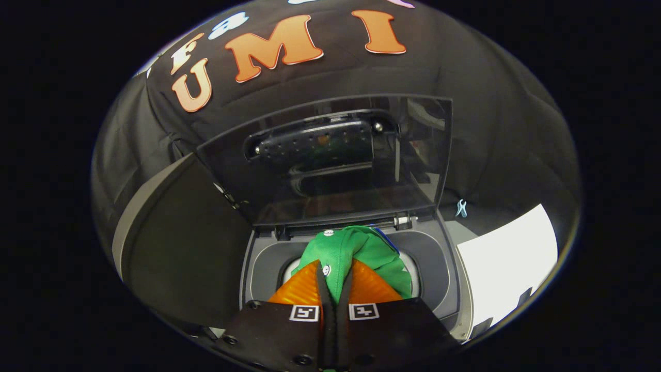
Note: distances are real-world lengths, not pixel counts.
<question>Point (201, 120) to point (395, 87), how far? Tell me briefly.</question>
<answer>They're about 988 mm apart.</answer>
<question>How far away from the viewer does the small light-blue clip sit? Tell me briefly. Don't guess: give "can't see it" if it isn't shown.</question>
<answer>The depth is 897 mm.</answer>
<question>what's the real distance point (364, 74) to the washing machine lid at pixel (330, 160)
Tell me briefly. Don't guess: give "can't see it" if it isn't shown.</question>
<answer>552 mm or so.</answer>
